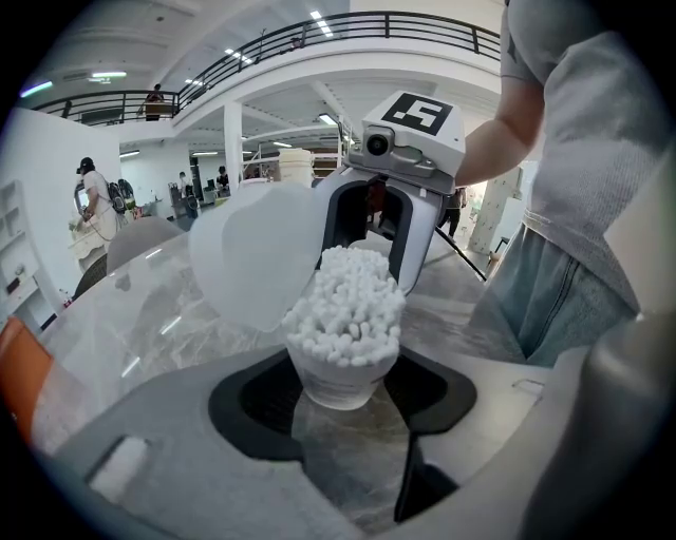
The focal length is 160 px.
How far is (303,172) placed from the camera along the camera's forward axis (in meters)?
0.38

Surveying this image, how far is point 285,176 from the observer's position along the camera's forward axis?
376 mm

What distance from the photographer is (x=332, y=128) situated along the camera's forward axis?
1.89m

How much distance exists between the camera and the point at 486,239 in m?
2.54

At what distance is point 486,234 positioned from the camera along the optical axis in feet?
8.40

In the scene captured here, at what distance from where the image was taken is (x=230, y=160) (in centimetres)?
236.3
